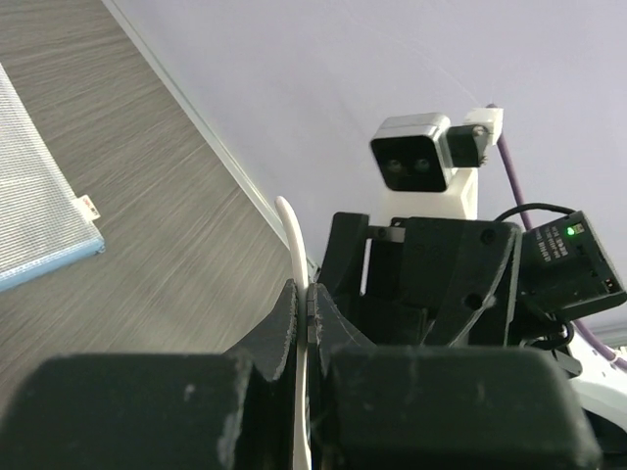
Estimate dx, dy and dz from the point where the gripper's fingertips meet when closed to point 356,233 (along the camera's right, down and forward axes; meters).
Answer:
(0.028, -0.020, 0.078)

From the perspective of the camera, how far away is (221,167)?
23.31 inches

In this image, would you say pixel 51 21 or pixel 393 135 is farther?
pixel 51 21

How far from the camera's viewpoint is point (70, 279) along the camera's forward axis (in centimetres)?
35.9

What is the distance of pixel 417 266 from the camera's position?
213 mm

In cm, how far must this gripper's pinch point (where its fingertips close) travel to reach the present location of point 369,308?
9.0

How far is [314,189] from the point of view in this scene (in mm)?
702

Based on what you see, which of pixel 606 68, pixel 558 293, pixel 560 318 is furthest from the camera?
pixel 606 68

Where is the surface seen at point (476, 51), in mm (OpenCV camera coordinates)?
(216, -248, 508)

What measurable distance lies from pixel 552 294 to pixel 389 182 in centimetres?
12.4

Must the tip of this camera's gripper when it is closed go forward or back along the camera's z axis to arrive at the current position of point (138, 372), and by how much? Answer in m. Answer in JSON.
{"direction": "back", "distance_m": 0.117}

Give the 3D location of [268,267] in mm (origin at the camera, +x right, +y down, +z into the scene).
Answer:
(-72, 48, 607)

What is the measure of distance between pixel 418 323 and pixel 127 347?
1.004ft

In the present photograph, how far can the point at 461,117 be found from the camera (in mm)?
558

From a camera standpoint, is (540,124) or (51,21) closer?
(51,21)

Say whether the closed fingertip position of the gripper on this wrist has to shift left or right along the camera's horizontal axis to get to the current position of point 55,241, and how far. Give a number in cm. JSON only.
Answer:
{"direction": "left", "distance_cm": 23.8}

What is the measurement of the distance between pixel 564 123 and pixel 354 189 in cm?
32.5

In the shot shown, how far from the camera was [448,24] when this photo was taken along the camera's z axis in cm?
50.1

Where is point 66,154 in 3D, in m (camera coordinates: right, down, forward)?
(-0.258, -0.086, 0.395)

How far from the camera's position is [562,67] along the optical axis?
48.9 centimetres

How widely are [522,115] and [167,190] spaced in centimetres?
49.6

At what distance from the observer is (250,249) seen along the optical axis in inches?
22.96

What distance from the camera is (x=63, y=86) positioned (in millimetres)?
417

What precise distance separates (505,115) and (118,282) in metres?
0.54

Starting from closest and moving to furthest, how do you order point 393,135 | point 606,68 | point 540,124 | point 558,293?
point 393,135 < point 558,293 < point 606,68 < point 540,124

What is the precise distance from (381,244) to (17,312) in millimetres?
305
